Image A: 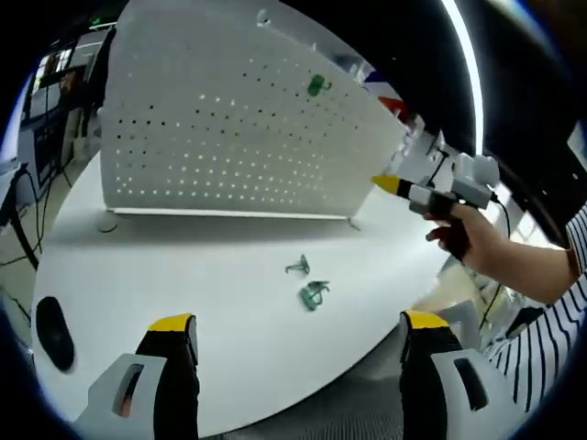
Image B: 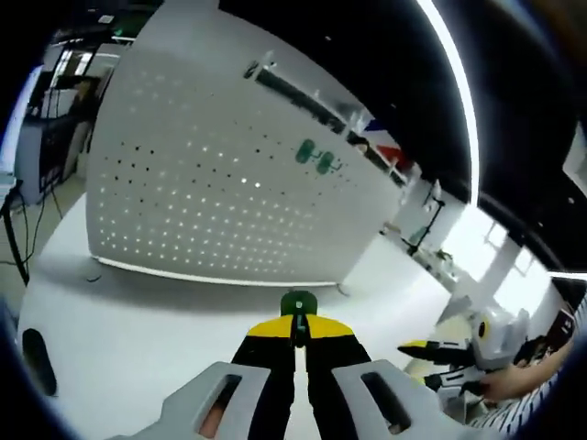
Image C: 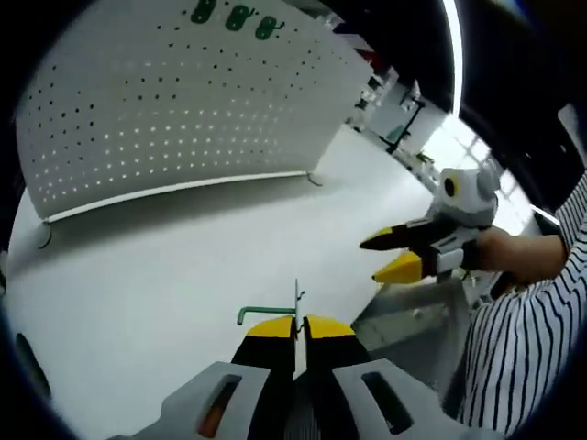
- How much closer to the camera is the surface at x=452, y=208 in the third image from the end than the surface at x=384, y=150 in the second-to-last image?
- 336.8 cm
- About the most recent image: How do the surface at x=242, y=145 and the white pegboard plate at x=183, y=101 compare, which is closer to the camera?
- The white pegboard plate at x=183, y=101
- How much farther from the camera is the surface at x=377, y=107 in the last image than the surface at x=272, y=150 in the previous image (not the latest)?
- 347.8 cm
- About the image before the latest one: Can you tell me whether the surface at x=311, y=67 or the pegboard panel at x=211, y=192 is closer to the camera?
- The pegboard panel at x=211, y=192
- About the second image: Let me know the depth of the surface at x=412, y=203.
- 434.0 cm
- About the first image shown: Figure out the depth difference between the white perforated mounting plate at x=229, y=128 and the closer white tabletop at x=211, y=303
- 4.2 cm
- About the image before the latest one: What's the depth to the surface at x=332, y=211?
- 42.9 cm
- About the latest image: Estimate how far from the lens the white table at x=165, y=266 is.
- 22.3 cm
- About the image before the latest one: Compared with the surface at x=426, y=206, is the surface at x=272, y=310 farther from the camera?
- No
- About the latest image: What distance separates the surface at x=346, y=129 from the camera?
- 156.2 cm
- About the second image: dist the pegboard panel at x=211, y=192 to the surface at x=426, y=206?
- 219.7 cm
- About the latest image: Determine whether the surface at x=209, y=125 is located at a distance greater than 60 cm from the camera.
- No
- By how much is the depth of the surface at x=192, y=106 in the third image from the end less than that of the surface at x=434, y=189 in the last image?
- 222.6 cm
